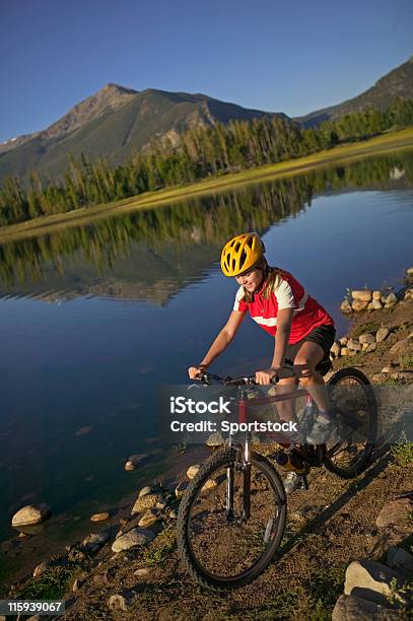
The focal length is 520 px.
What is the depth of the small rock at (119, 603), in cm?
566.0
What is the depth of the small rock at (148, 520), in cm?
783.2
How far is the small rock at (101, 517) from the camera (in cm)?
860.9
